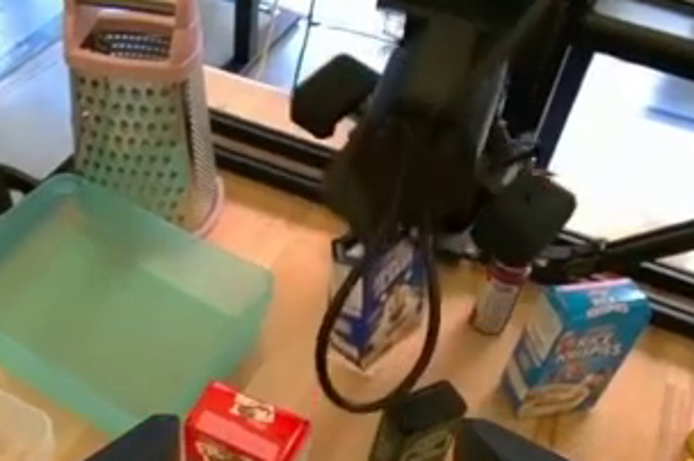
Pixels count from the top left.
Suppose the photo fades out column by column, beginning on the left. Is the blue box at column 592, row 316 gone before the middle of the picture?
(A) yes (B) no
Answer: B
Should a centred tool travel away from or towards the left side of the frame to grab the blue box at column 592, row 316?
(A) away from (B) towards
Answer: A
